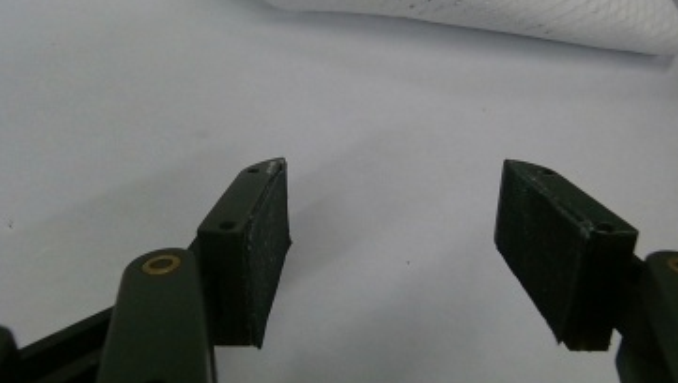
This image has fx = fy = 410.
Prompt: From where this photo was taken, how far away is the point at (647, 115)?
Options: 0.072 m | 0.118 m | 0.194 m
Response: 0.194 m

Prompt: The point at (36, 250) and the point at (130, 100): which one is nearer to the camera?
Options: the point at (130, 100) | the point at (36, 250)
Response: the point at (36, 250)

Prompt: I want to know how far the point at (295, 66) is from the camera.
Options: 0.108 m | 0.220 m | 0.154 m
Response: 0.154 m

